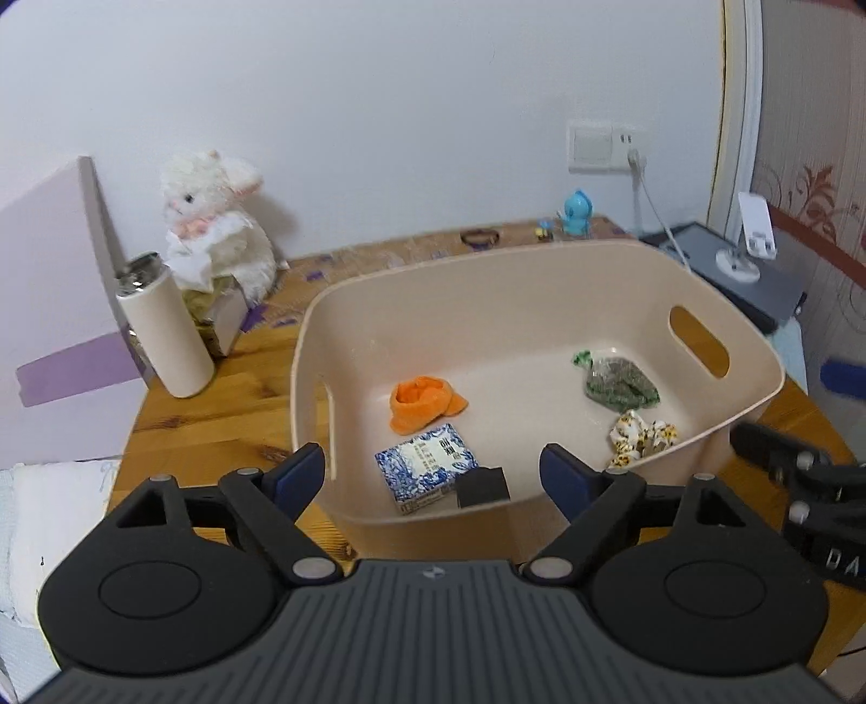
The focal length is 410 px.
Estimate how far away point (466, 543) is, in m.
0.170
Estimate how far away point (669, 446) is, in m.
0.261
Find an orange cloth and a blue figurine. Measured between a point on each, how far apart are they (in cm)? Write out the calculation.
Orange cloth: at (422, 399), depth ≈ 32.2 cm
Blue figurine: at (578, 206), depth ≈ 58.3 cm
Offset in the image plane ≈ 35.9 cm
Depth offset = 58.3 - 32.2 = 26.1 cm
Total distance = sqrt(offset in the image plane^2 + depth offset^2) = sqrt(35.9^2 + 26.1^2) = 44.4 cm
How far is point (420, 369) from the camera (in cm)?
35.8
